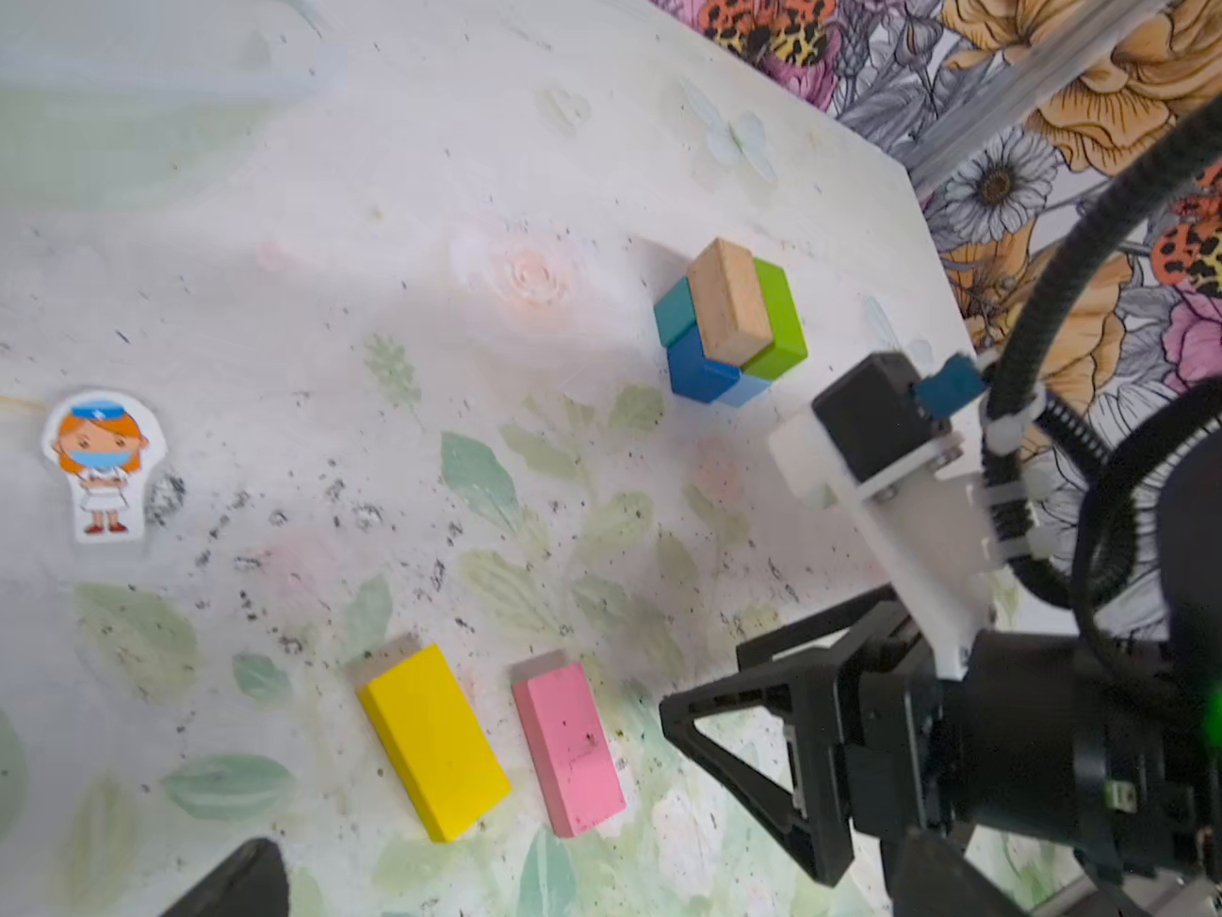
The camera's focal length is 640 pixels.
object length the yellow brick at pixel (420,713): 60mm.
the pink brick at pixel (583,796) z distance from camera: 257mm.
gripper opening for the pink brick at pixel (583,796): 31mm.
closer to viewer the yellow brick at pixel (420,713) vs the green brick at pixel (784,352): The yellow brick.
